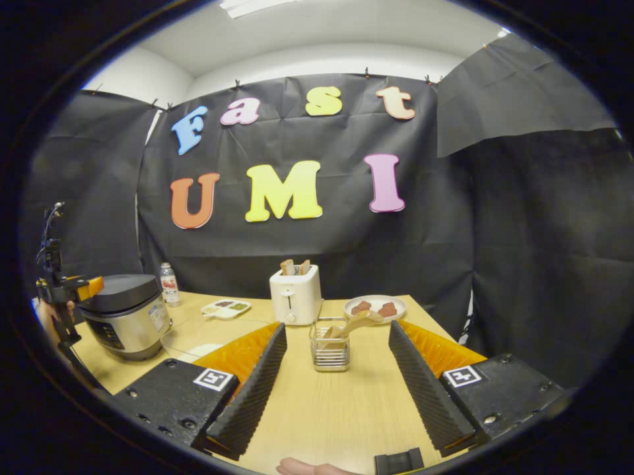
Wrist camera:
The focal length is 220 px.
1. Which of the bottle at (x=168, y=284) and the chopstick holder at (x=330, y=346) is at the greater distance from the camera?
The bottle sits farther back.
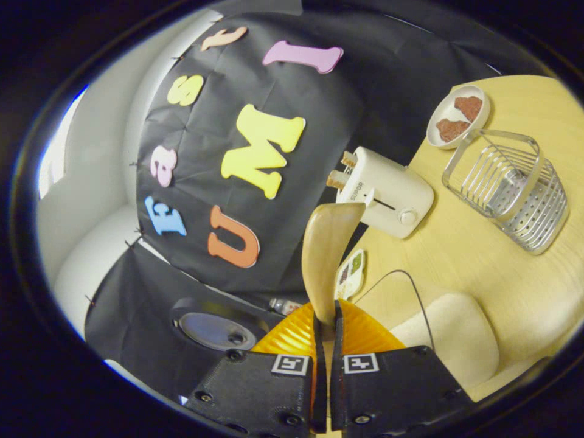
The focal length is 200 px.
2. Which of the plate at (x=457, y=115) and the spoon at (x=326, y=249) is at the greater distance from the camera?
The plate sits farther back.
